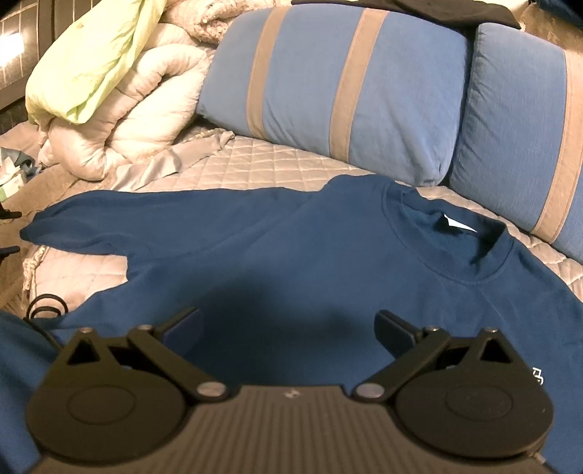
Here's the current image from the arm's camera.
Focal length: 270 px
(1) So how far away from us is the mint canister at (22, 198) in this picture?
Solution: I can't see the mint canister here.
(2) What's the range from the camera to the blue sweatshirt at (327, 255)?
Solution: 25.3cm.
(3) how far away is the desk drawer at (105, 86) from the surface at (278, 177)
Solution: I'd need a view that shows the desk drawer, and this one doesn't.
